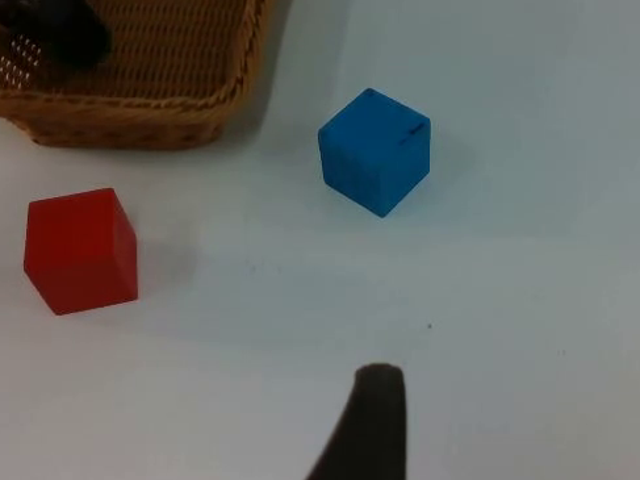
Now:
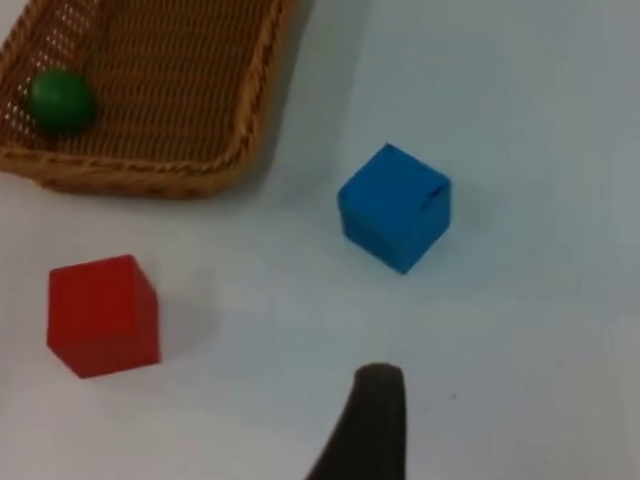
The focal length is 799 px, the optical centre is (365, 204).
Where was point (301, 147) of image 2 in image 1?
[286, 103]
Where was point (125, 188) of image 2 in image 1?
[113, 137]
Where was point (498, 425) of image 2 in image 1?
[476, 349]
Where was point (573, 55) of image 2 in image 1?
[550, 20]
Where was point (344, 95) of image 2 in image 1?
[329, 56]
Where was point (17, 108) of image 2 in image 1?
[11, 63]
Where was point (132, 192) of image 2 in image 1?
[119, 142]
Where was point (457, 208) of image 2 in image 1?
[438, 156]
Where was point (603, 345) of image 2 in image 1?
[578, 276]
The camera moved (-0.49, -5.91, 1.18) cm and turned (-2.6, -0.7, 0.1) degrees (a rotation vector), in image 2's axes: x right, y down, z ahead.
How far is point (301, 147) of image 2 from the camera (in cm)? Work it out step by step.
Match in image 1: (286, 103)
Lens distortion: small
With the camera's turn undone = (286, 103) rotated by (2.6, 0.7, -0.1) degrees = (295, 66)
Parallax in y = 66 − 147 = -81 px
Pixels from centre = 66 − 204 = -138 px
Depth = (focal length × move down − pixels from centre × move ahead) ÷ parallax = (799 × (-5.91) − (-138) × 1.18) ÷ (-81) = (-4722.09 − (-162.84)) ÷ (-81) = -4559.25 ÷ (-81) = 56.3 cm
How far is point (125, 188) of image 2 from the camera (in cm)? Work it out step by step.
Match in image 1: (113, 137)
Lens distortion: small
With the camera's turn undone = (113, 137) rotated by (2.6, 0.7, -0.1) degrees = (122, 101)
Parallax in y = 101 − 188 = -87 px
Pixels from centre = 101 − 204 = -103 px
Depth = (focal length × move down − pixels from centre × move ahead) ÷ parallax = (799 × (-5.91) − (-103) × 1.18) ÷ (-87) = (-4722.09 − (-121.54)) ÷ (-87) = -4600.55 ÷ (-87) = 52.9 cm
